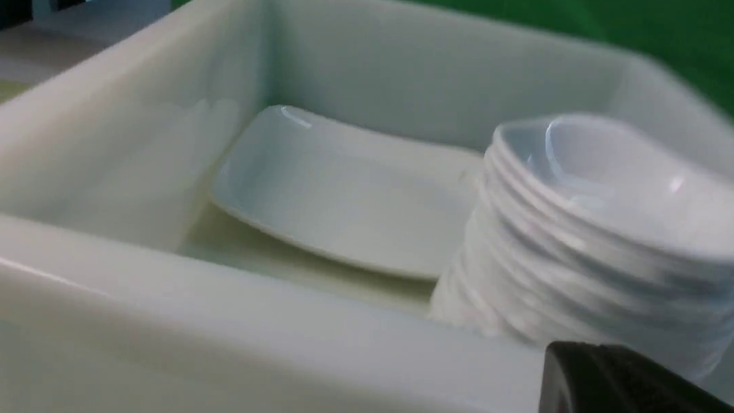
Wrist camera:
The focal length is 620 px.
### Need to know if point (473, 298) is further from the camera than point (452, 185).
no

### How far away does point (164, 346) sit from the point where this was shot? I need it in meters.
0.170 m

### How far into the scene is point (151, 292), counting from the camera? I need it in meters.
0.173 m

